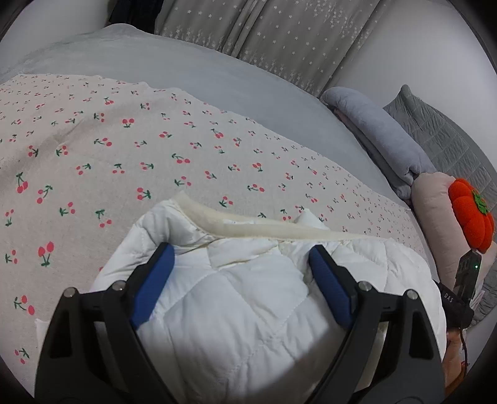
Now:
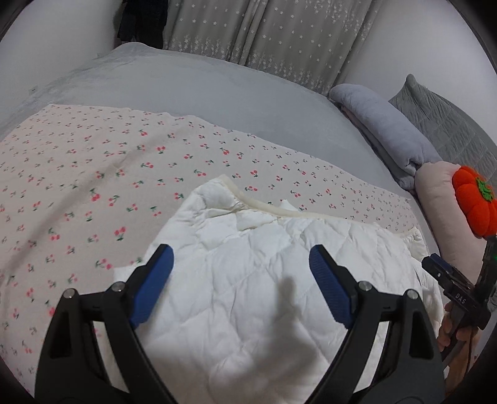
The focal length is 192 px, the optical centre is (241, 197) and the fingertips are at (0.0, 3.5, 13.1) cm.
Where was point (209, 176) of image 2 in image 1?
[193, 165]
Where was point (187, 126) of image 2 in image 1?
[169, 98]
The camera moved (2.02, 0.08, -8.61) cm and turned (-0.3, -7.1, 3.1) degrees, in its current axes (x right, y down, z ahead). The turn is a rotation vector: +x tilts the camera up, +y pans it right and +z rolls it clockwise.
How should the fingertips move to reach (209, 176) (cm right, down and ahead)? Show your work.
Same point in image 1: (193, 165)
Lens distortion: small
Without the rotation = (193, 165) rotated by (0.3, 7.1, -3.1) degrees = (216, 167)
Parallax in y = 167 − 176 = -9 px, too small to triangulate
Depth by eye ≈ 23.9 cm
Right of the camera = (x − centre x) × depth / focal length = (209 − 241) × 23.9 / 192 = -4.0 cm
Down from the camera = (y − centre y) × depth / focal length = (176 − 197) × 23.9 / 192 = -2.6 cm
Offset = (right, down, depth) − fingertips = (-4.0, -2.6, 23.9) − (0.0, 3.5, 13.1) = (-4.0, -6.1, 10.8) cm
Between the fingers? no
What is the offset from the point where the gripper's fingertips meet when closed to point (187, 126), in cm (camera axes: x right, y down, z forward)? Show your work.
Same point in image 1: (169, 98)
Lens distortion: too large to triangulate
Depth by eye ≈ 30.0 cm
Right of the camera ≈ -9.1 cm
Down from the camera ≈ -12.0 cm
Offset = (right, down, depth) − fingertips = (-9.1, -12.0, 30.0) − (0.0, 3.5, 13.1) = (-9.1, -15.5, 16.9) cm
Between the fingers? no
